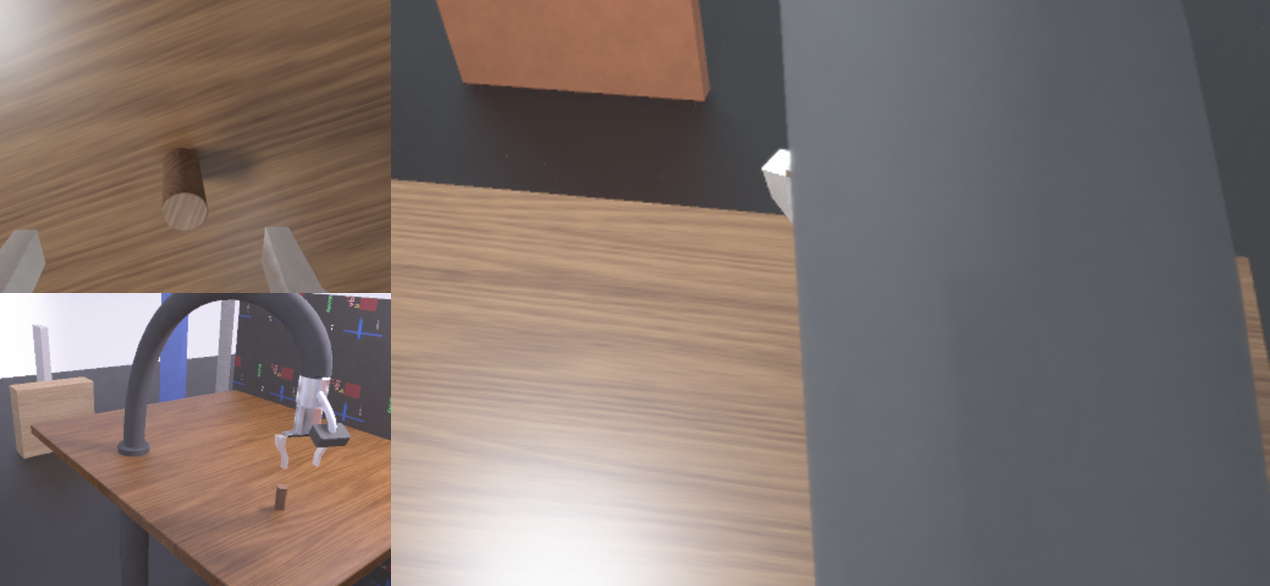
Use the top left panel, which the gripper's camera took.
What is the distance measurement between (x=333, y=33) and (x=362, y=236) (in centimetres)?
15.1

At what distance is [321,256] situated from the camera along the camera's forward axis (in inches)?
10.73

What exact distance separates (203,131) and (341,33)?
3.74 inches

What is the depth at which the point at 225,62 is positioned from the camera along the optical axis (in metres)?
0.203

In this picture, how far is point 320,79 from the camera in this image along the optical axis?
21.3 cm

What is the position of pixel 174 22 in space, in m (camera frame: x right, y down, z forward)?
(-0.012, -0.068, 0.192)

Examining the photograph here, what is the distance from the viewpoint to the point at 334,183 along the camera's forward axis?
24.5 centimetres

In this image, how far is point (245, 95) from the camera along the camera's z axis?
0.699ft

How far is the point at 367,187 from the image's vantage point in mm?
248

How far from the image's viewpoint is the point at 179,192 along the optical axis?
177 mm

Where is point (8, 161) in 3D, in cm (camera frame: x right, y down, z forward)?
(-12.0, 1.0, 21.9)

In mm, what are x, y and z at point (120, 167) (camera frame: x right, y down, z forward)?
(-49, 14, 227)

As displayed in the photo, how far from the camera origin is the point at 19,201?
0.232 m

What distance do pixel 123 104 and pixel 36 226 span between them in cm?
11.2

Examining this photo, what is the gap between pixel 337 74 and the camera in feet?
0.696
